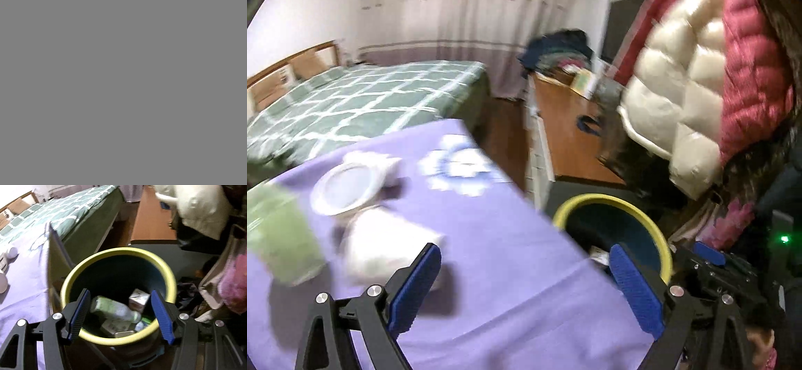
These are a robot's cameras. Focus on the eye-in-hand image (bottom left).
Set the gripper width for the small carton at pixel 139,300: how wide is it?
The real-world width of the small carton at pixel 139,300 is close to 5.3 cm.
Which of these two is further from the camera: the purple-clothed table at pixel 17,290, the green label at pixel 115,308?
Of the two, the purple-clothed table at pixel 17,290 and the green label at pixel 115,308, the farther is the green label.
How far is the small carton at pixel 139,300 from where the picture was taken?
Looking through the camera, the small carton at pixel 139,300 is about 35.3 cm away.
